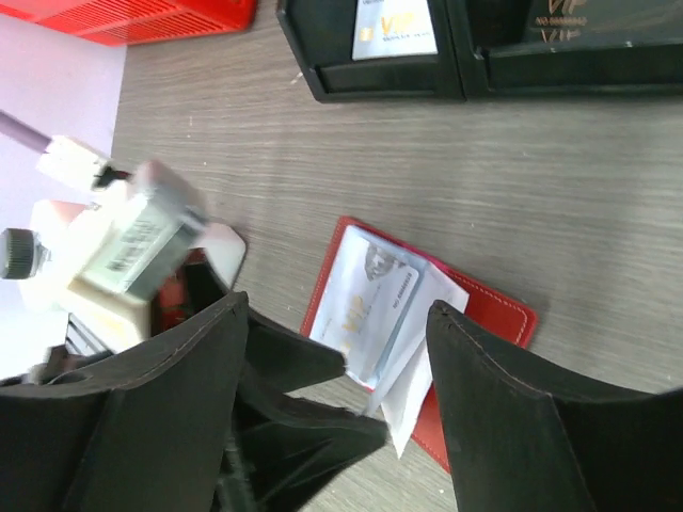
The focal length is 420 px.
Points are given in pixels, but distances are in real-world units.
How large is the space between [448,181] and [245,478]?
19.6cm

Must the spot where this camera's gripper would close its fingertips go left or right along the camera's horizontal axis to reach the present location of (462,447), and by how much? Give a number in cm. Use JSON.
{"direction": "right", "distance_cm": 3.3}

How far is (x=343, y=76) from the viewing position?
27.3cm

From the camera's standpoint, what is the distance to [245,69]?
41.8cm

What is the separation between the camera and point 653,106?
0.194 meters

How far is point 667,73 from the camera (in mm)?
163

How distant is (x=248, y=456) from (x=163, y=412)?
113 mm

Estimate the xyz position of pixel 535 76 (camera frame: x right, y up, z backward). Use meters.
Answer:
(0.090, 0.084, -0.195)

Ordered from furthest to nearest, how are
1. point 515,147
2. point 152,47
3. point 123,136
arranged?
point 123,136, point 152,47, point 515,147

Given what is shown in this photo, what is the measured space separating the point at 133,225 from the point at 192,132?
1.261 feet

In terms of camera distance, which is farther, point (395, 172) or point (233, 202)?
point (233, 202)

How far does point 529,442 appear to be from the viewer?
0.067m

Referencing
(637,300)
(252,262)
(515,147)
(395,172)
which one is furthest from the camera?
(252,262)

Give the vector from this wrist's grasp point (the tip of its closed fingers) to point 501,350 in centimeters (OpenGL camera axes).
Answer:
(3.9, -0.4, 5.4)

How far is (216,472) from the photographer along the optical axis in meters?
0.114

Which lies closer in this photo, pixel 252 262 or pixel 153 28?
pixel 252 262

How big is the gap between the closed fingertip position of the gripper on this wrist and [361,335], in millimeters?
141

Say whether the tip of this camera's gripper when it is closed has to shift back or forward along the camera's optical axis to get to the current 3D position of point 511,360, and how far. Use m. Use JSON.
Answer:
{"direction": "back", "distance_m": 0.060}

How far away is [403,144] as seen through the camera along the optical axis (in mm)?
286

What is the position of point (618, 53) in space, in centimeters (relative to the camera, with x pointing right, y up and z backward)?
(11.2, 8.2, -16.8)

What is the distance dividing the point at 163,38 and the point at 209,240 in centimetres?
32.2

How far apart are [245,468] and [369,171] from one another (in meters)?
0.208

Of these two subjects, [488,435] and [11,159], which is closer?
[488,435]

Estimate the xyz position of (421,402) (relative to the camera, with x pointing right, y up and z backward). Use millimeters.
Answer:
(47, -88, -250)

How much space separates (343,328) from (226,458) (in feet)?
0.473

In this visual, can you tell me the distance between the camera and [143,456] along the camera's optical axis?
72 millimetres

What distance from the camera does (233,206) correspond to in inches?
16.33
